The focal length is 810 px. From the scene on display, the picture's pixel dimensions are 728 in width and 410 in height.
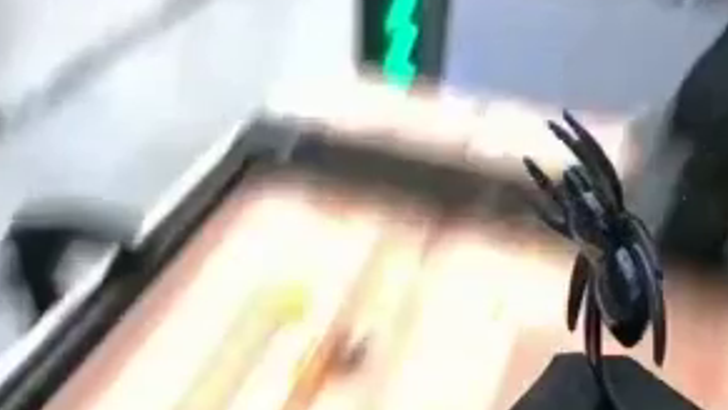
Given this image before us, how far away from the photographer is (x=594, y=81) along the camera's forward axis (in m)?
1.520

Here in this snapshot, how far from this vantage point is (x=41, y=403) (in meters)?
0.495

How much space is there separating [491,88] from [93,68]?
1572mm

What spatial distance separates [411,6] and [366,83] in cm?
135.2

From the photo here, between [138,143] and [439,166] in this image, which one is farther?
[138,143]

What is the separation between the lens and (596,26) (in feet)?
4.803

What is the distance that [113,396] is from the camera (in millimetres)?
500

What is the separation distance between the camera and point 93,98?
2.603 m

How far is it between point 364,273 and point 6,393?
22.9cm

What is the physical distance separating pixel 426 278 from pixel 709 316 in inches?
8.20

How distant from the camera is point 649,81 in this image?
1471 millimetres

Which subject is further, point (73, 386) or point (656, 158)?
point (656, 158)

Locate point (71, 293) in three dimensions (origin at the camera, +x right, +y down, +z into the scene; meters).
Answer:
(-0.183, 0.058, 0.563)

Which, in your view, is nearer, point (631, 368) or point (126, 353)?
point (631, 368)

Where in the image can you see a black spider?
(606, 246)

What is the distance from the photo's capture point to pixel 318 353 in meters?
0.528

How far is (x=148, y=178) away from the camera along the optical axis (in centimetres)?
225.8

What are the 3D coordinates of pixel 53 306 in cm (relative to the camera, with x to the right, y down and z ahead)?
(-20.4, 7.0, 59.3)
